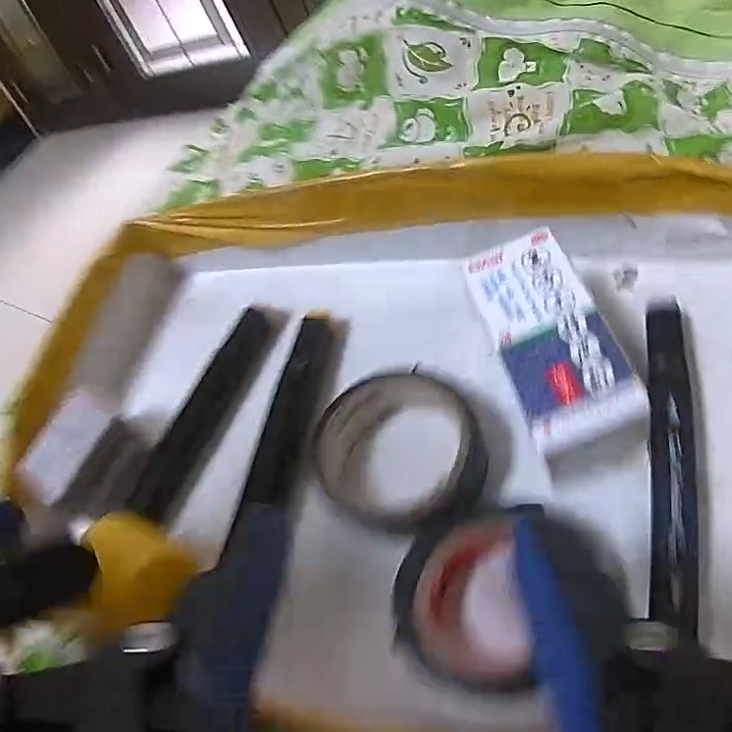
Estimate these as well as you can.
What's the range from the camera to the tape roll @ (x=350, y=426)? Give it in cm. It's about 21.2 cm away.
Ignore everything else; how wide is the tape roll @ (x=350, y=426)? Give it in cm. 5.6 cm wide.
